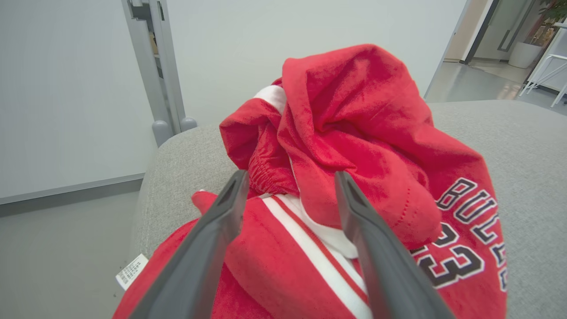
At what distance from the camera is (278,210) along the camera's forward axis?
5.63 inches

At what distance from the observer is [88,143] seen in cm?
53.1

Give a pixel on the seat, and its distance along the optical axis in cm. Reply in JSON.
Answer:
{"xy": [522, 145], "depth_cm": 36.1}

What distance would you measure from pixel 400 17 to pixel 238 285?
85.7 cm

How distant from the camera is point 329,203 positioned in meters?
0.121

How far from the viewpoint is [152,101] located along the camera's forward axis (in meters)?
0.539

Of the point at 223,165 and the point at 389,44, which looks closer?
the point at 223,165

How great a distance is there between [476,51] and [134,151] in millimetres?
4414

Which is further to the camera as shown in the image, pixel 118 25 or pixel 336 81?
pixel 118 25

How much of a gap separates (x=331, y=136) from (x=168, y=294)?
0.415 feet

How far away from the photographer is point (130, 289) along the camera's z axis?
0.163 metres

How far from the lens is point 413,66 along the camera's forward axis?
81.6 centimetres

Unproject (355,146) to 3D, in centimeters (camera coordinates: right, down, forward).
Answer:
(4.7, -0.8, 14.2)

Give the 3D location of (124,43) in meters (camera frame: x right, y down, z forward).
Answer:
(-0.340, -0.246, 0.452)

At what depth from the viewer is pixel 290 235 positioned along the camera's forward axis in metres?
0.129

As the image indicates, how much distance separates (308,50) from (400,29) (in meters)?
0.346

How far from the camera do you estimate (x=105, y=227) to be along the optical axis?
56.2 cm

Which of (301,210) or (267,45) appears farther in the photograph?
(267,45)
